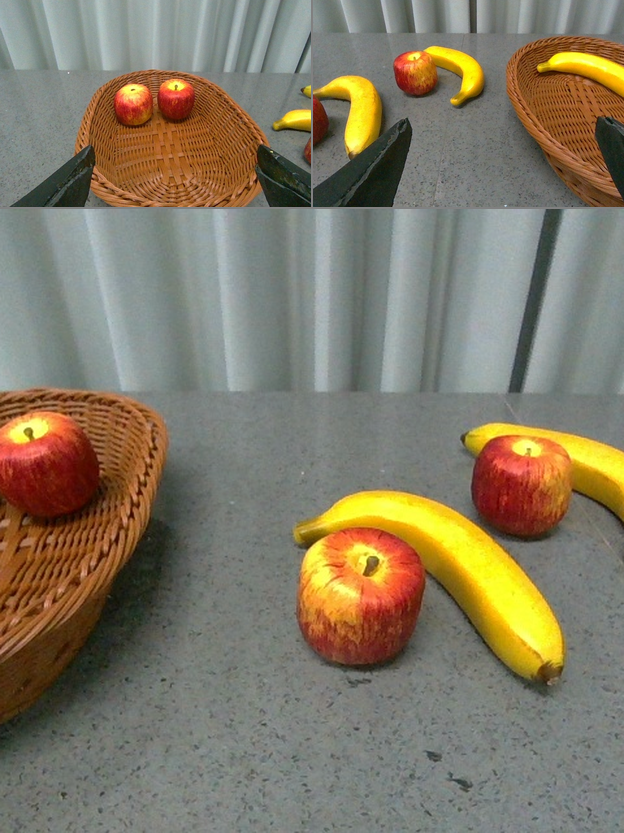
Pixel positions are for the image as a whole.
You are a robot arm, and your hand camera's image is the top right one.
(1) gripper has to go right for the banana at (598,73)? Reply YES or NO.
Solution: YES
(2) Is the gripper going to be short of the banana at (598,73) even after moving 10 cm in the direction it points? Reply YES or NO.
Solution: YES
